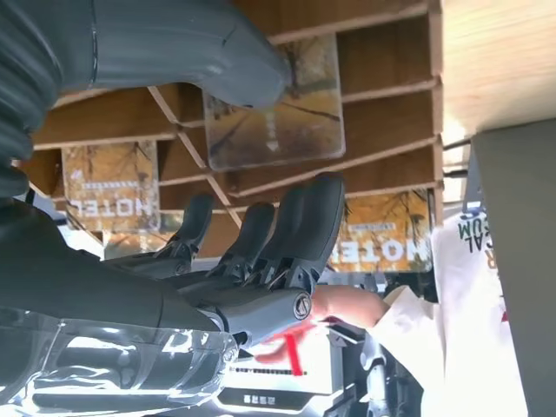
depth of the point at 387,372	183.7 centimetres
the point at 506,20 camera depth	22.6 centimetres
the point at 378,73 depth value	13.6 centimetres
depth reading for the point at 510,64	26.4 centimetres
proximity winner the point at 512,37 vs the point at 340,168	the point at 340,168
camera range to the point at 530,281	26.1 centimetres
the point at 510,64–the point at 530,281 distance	15.4 centimetres
